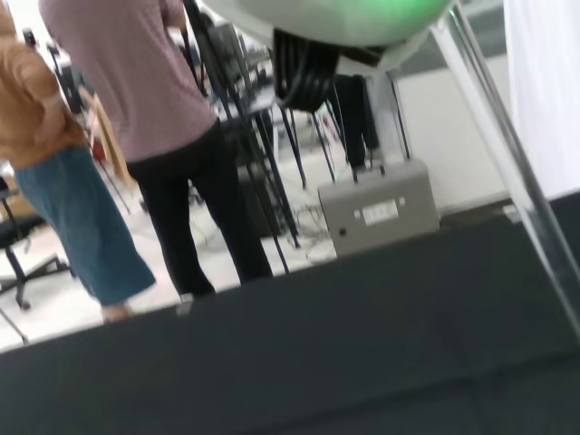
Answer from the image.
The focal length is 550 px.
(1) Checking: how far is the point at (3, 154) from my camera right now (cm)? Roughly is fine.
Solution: 201 centimeters.
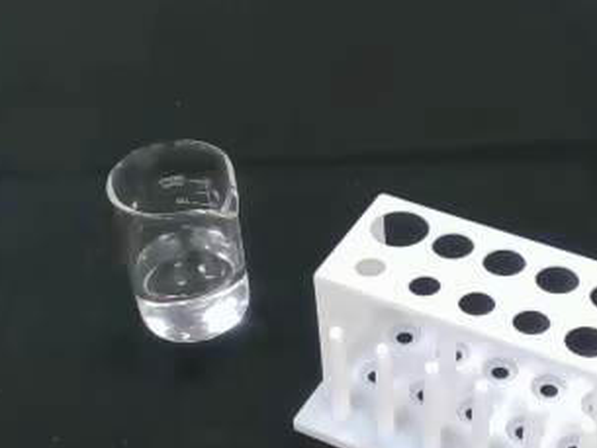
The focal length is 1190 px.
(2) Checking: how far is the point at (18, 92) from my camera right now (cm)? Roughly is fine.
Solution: 90 centimeters.
